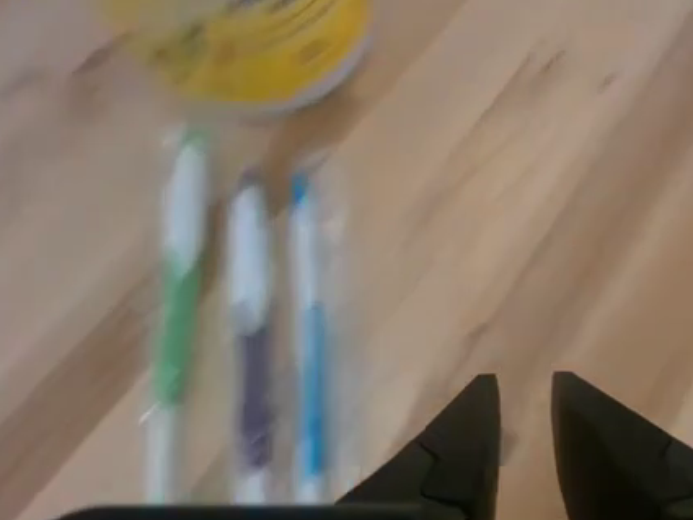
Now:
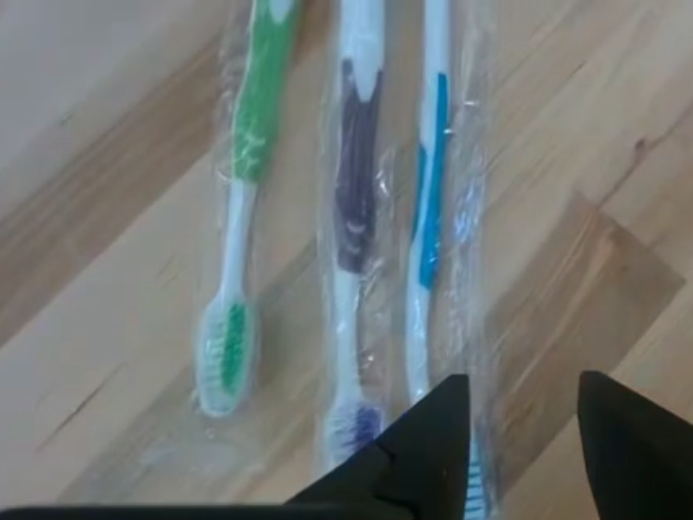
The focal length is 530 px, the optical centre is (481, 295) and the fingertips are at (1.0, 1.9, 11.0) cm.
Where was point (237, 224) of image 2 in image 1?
[163, 443]
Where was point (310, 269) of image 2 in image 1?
[221, 475]
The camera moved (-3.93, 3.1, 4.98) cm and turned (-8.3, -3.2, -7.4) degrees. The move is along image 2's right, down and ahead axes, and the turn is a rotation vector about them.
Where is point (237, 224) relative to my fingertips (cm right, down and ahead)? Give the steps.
Same point in image 1: (163, 443)
Lens distortion: small
With the camera's turn undone = (163, 443) rotated by (8.3, 3.2, 7.4) degrees = (198, 322)
Disparity in y = 322 - 224 = 98 px
Pixels from centre = 322 - 295 = 27 px
Depth = (focal length * move down - pixels from centre * move ahead) / disparity = (530 * 3.1 - 27 * 4.98) / 98 = (1643 - 134.46) / 98 = 1508.54 / 98 = 15.4 cm
Right of the camera = (x - centre x) * depth / focal length = (237 - 481) * 15.4 / 530 = -7.1 cm
Down from the camera = (y - centre y) * depth / focal length = (224 - 295) * 15.4 / 530 = -2.1 cm
Offset = (right, down, depth) - fingertips = (-7.1, -2.1, 15.4) - (1.0, 1.9, 11.0) = (-8.1, -4.0, 4.4) cm
If I closed now, would that point be between the fingertips? no
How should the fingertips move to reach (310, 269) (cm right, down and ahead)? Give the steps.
Same point in image 1: (221, 475)
Lens distortion: small
With the camera's turn undone = (221, 475) rotated by (8.3, 3.2, 7.4) degrees = (250, 359)
Disparity in y = 359 - 269 = 90 px
Pixels from centre = 359 - 295 = 64 px
Depth = (focal length * move down - pixels from centre * move ahead) / disparity = (530 * 3.1 - 64 * 4.98) / 90 = (1643 - 318.72) / 90 = 1324.28 / 90 = 14.7 cm
Right of the camera = (x - centre x) * depth / focal length = (310 - 481) * 14.7 / 530 = -4.7 cm
Down from the camera = (y - centre y) * depth / focal length = (269 - 295) * 14.7 / 530 = -0.7 cm
Offset = (right, down, depth) - fingertips = (-4.7, -0.7, 14.7) - (1.0, 1.9, 11.0) = (-5.7, -2.6, 3.7) cm
If I closed now, would that point be between the fingertips? no
